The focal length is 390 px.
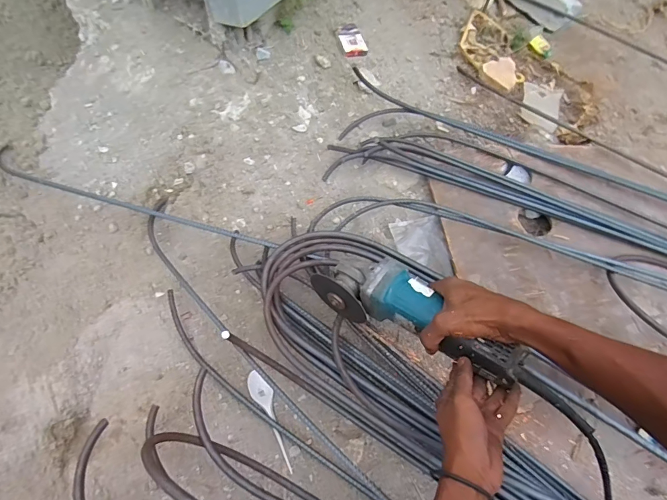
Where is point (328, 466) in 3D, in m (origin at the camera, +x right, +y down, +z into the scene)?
(-0.007, 0.303, 0.544)

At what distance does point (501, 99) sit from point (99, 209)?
0.900 metres

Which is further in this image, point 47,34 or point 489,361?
point 47,34

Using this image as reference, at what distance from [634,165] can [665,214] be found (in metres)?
0.134

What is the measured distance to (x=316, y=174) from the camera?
76.2cm

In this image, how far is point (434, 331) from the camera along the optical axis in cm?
43.8

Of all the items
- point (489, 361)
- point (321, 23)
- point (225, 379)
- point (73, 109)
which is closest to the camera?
point (489, 361)

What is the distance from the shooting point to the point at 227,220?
2.365 ft

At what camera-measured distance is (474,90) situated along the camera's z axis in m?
0.923

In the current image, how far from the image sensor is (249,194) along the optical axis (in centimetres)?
74.4

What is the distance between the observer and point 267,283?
0.594 m

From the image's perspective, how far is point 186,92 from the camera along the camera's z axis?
802mm

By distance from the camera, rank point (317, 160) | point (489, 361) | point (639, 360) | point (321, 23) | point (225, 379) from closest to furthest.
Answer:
point (639, 360) → point (489, 361) → point (225, 379) → point (317, 160) → point (321, 23)

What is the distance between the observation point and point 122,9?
2.796ft

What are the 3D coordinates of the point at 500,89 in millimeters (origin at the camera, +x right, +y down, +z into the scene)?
(401, -385, 933)

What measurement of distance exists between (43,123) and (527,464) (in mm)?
1111

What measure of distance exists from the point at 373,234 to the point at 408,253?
72mm

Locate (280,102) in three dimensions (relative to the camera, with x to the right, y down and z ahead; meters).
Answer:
(-0.110, -0.310, 0.818)

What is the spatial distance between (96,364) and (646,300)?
887 mm

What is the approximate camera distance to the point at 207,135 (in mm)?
770

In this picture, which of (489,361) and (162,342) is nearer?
(489,361)

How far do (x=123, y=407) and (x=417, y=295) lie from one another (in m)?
0.468

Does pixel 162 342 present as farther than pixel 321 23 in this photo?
No
